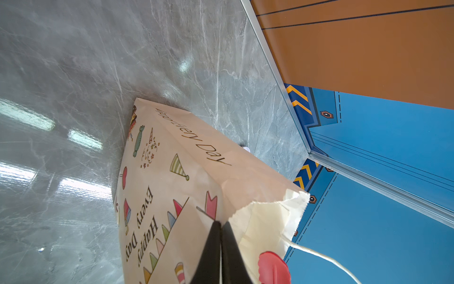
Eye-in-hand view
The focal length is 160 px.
[INFO] the paper bag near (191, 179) side relative to gripper (left/right): Left.
[INFO] the paper bag camera distance: 11.4 cm.
